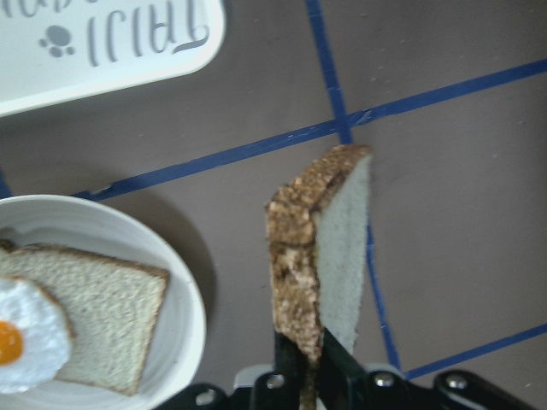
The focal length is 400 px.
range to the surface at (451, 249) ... 33.7 cm
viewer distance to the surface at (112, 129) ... 27.3 cm
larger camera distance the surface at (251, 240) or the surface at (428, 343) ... the surface at (428, 343)
